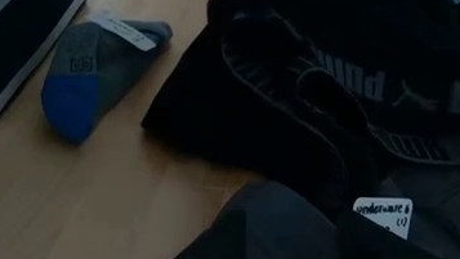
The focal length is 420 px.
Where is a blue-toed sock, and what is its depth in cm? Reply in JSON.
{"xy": [93, 70], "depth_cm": 28.4}
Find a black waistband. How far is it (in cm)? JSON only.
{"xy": [406, 97], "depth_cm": 30.1}
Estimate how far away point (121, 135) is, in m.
0.301
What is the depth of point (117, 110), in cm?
31.6
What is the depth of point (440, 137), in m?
0.309
